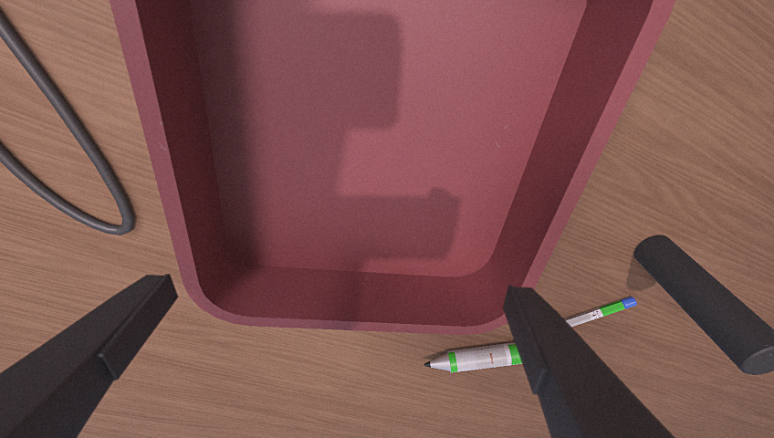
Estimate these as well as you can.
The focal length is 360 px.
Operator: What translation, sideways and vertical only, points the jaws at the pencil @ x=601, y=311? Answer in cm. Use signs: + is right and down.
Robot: [17.5, 13.3]
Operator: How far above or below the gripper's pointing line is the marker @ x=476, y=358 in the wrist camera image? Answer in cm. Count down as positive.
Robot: 17.5
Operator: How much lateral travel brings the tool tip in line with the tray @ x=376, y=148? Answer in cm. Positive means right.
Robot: 0.5
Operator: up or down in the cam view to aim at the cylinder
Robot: down
